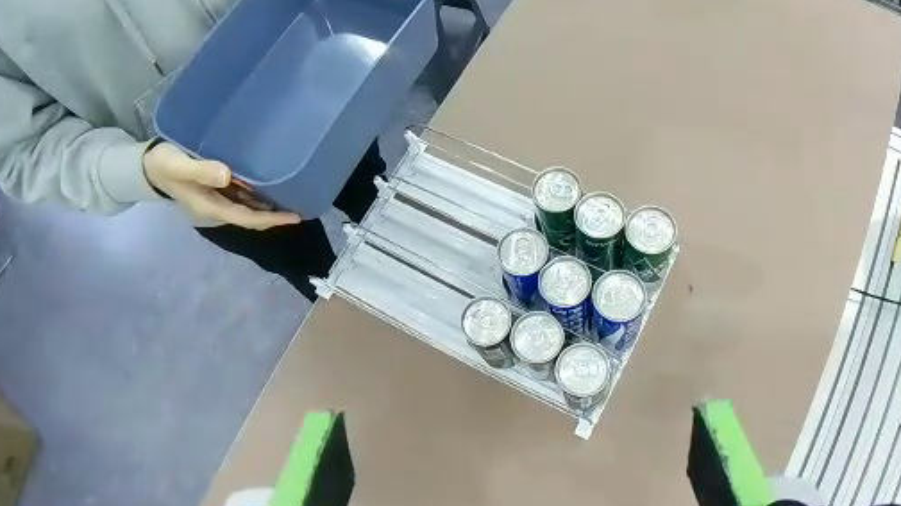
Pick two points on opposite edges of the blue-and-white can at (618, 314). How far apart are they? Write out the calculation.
True size ~ 4.7 cm
Opposite edges: (594, 314), (644, 314)
Size in pixels = 644 - 594 = 50 px
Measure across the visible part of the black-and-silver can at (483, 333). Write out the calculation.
True size ~ 4.4 cm
Opposite edges: (466, 334), (510, 332)
Size in pixels = sqrt((510 - 466)**2 + (334 - 332)**2) = 44 px
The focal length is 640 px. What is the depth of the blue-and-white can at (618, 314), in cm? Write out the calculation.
Distance = focal length * true size / size in pixels = 640 * 4.7 / 50 = 60.2 cm
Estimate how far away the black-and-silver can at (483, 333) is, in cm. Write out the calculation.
Distance = focal length * true size / size in pixels = 640 * 4.4 / 44 = 64.0 cm
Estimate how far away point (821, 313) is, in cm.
70.9
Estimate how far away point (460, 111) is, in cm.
87.8
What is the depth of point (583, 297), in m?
0.604
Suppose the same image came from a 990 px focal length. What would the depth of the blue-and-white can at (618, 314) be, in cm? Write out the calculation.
Distance = focal length * true size / size in pixels = 990 * 4.7 / 50 = 93.1 cm
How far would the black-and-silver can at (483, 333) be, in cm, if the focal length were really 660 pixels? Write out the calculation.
Distance = focal length * true size / size in pixels = 660 * 4.4 / 44 = 66.0 cm
